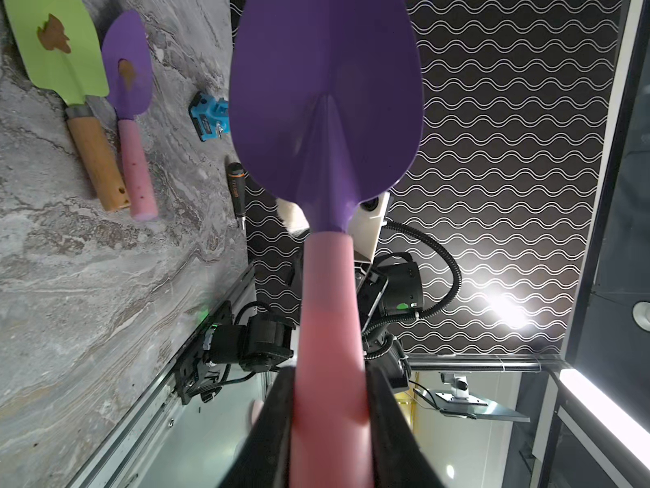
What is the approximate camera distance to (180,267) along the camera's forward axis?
0.437 m

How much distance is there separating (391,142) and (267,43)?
58 mm

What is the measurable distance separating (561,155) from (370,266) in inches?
28.14

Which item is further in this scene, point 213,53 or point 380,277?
point 213,53

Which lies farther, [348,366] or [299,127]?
[299,127]

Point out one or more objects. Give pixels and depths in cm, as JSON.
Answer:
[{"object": "green trowel", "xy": [58, 51], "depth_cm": 23.5}]

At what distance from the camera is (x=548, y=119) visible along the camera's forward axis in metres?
0.652

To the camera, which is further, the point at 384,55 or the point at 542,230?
the point at 542,230

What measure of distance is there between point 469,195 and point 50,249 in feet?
2.589

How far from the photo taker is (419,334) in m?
0.825

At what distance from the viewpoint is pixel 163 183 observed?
1.281ft

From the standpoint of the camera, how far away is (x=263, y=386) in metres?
0.929

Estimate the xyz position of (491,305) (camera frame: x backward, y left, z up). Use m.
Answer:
(-0.784, -0.488, -0.167)

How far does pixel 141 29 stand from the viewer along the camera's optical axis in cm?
31.0

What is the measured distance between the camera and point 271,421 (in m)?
0.074

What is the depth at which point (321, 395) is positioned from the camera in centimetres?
7.4

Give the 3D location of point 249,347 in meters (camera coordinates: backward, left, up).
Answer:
(-0.478, 0.128, -0.163)

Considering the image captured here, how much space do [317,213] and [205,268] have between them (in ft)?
1.576
